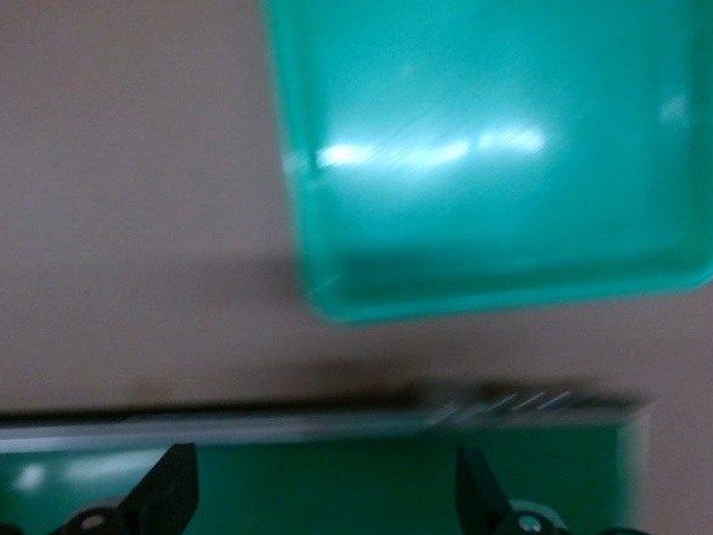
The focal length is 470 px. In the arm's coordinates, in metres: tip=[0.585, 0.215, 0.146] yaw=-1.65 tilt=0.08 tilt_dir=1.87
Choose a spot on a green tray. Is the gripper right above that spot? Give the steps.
Green tray: at (491, 153)
Where the gripper would land: (360, 347)
Offset right in the image ≈ 0.082 m
Offset up in the image ≈ 0.123 m
Image right, in the arm's axes = (cos(yaw), sin(yaw)) = (cos(-1.65), sin(-1.65)) = (-0.079, -0.997)
Image up, in the arm's axes = (-sin(yaw), cos(yaw)) = (0.997, -0.079)
Move = offset right × image right + offset up × image up = 0.082 × (-0.079, -0.997) + 0.123 × (0.997, -0.079) = (0.116, -0.091) m
Goal = tip + move = (0.585, 0.215) + (0.116, -0.091) = (0.701, 0.124) m
Distance to move = √(0.116² + (-0.091)²) = 0.147 m
Lined up (within 0.02 m)? 0.147 ≥ 0.02, so no
